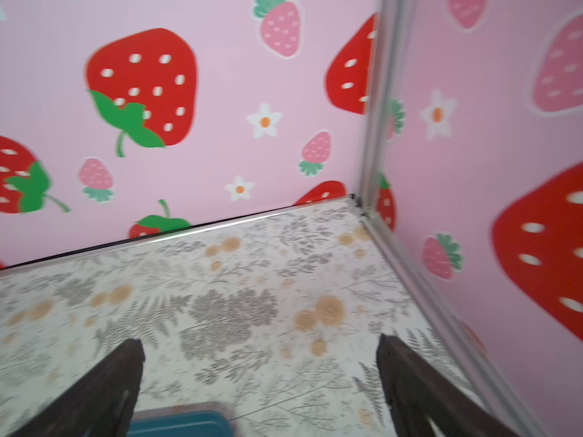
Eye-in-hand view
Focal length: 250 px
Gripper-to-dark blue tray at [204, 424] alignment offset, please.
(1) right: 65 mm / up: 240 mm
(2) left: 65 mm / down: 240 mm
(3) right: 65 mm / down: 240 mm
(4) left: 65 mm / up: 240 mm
2
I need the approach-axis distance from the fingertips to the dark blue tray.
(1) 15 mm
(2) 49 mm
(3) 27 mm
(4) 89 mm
4
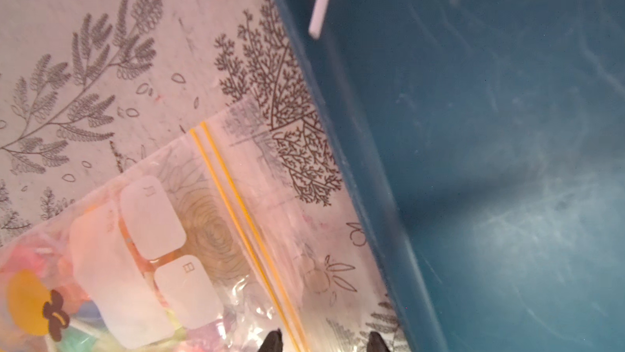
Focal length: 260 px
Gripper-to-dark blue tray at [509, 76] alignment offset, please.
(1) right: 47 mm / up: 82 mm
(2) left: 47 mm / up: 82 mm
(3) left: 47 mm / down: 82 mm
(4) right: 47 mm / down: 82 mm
1
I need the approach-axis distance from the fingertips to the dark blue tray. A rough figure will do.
10 mm
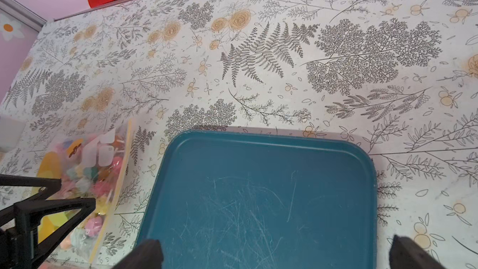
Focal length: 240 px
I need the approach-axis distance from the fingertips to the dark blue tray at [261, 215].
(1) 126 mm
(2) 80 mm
1
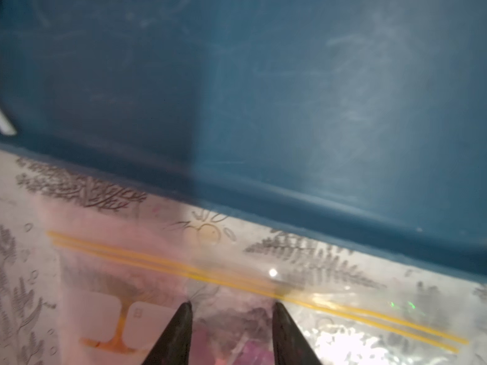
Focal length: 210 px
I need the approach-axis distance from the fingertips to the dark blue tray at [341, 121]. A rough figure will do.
9 mm
